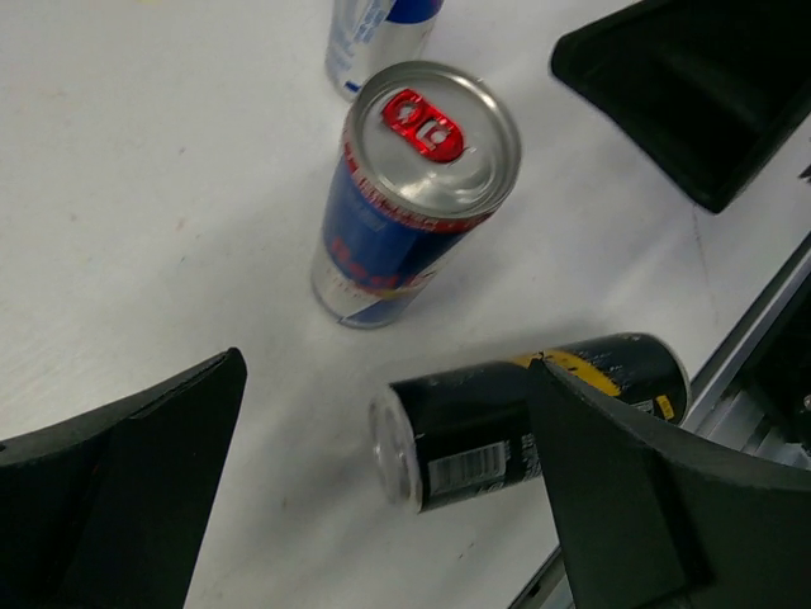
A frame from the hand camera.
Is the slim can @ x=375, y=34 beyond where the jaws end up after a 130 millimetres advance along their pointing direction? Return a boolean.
true
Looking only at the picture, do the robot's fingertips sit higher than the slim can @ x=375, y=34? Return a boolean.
false
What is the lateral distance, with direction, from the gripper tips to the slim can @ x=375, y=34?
left 0.010 metres
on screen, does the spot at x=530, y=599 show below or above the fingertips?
below
